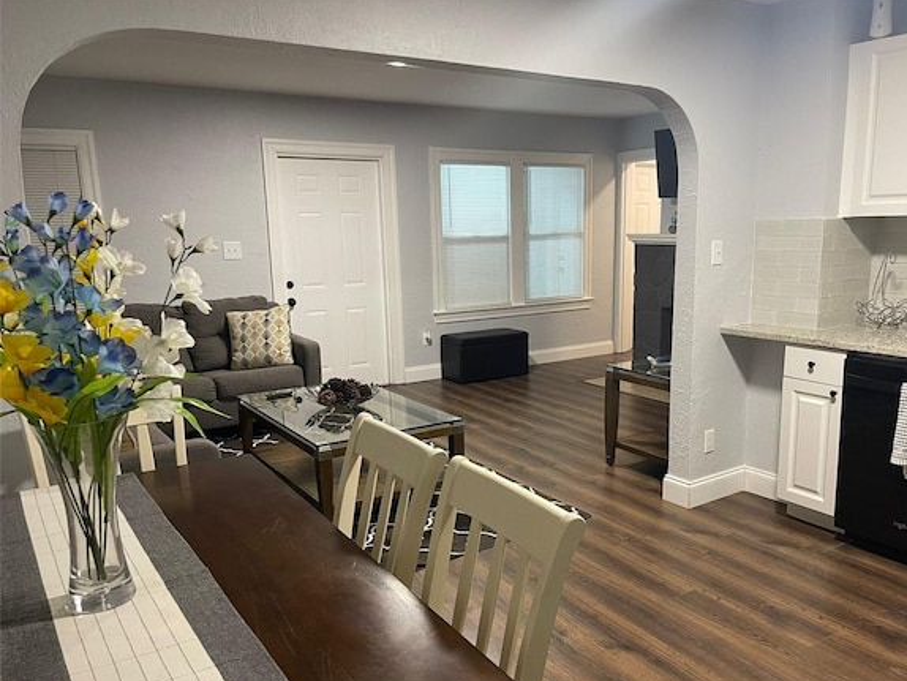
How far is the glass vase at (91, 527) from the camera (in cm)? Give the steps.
Edge pixels: (78, 425), (96, 613)
Actual span ~ 31.1 cm
Apparent span = sqrt((96 - 78)**2 + (613 - 425)**2) = 189 px
Focal length ~ 760 px
Depth = focal length * actual span / apparent span = 760 * 31.1 / 189 = 125.1 cm
